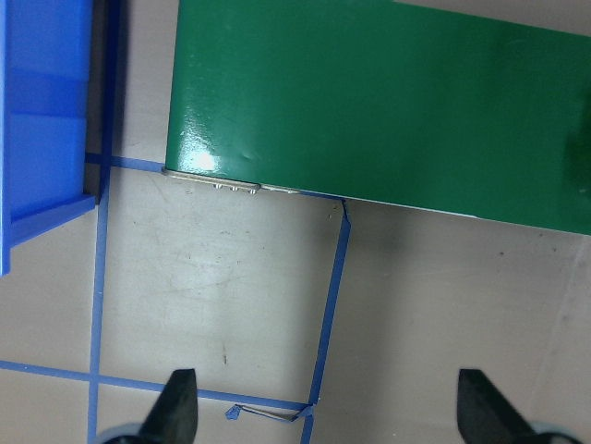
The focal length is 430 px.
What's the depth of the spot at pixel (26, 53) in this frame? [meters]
Its depth is about 0.295 meters.
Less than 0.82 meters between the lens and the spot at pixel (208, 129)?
yes
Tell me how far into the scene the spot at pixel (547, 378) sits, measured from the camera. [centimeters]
Maybe 46.7 centimeters.
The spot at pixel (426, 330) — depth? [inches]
Looks like 17.8 inches.
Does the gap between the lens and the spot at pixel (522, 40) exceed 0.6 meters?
no
